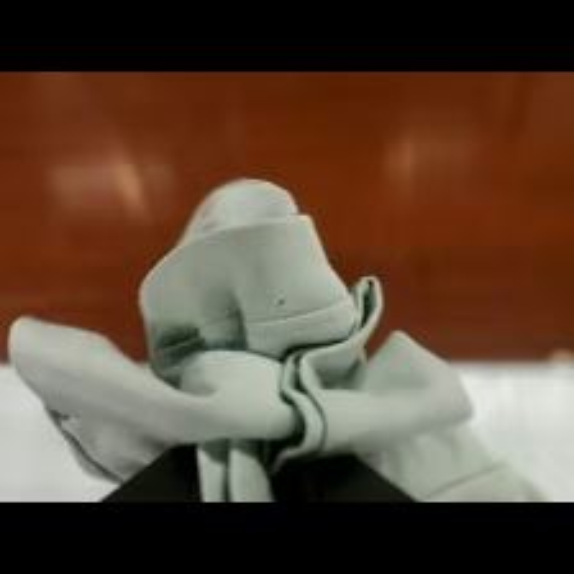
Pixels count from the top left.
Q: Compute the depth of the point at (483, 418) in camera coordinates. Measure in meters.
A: 0.581
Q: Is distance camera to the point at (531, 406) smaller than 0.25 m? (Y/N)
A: N.
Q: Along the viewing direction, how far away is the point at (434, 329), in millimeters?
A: 636
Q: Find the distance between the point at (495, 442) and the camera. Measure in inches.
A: 22.4
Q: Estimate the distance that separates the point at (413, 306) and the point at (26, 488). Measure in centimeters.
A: 44.9
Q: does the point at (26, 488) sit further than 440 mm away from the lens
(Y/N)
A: Y.
